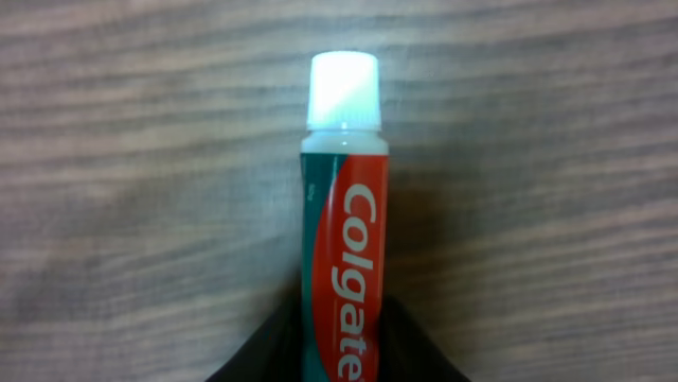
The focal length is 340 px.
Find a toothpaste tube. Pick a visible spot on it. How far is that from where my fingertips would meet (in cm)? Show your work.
Where the fingertips would meet: at (335, 316), depth ~ 9.5 cm
Toothpaste tube: at (344, 150), depth ~ 7.5 cm
Forward = object depth - fingertip depth = 7.5 - 9.5 = -2.0 cm
Right of the fingertips ~ 0.2 cm
Down from the fingertips ~ -4.3 cm
Straight-line distance = sqrt(forward**2 + right**2 + down**2) = sqrt((-2.0)**2 + 0.2**2 + (-4.3)**2) = 4.7 cm
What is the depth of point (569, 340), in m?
0.097
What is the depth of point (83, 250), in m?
0.102
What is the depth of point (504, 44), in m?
0.092
